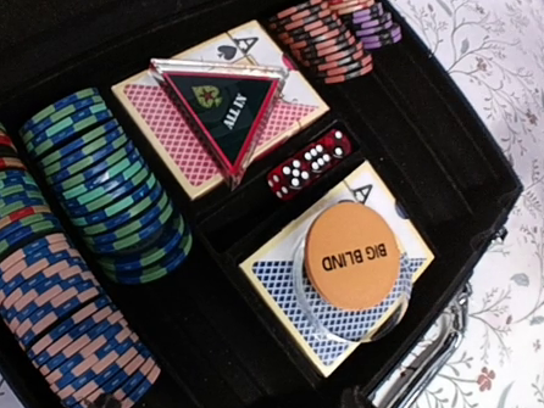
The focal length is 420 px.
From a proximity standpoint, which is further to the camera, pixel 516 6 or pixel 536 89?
pixel 516 6

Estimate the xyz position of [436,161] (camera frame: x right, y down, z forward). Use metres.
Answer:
(0.099, -0.025, 0.237)

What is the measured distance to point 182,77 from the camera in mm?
181

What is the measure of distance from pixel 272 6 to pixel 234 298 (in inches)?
6.19

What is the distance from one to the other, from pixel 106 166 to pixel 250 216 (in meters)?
0.073

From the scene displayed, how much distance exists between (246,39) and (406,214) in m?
0.124

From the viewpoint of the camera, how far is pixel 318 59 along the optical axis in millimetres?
212

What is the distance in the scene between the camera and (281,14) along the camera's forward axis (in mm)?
210

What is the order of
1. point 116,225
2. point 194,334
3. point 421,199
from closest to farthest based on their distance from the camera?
point 116,225 < point 194,334 < point 421,199

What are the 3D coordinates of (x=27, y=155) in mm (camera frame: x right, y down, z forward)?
(-100, -20, 149)

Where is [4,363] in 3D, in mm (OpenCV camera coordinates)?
(-94, 58, 119)

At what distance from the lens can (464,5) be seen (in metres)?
0.359

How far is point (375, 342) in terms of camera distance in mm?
182

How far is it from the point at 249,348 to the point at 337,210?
72mm

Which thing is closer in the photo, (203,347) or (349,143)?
(203,347)

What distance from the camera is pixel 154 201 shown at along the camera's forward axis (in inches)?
5.99

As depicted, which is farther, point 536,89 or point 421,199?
point 536,89

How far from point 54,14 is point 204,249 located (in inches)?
4.86

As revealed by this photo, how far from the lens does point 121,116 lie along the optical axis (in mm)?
171

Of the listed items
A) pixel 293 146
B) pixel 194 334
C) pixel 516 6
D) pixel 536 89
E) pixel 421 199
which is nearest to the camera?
pixel 194 334

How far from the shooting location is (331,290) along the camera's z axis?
17.0cm

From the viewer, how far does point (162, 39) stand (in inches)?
7.04

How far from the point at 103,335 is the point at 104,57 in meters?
0.115
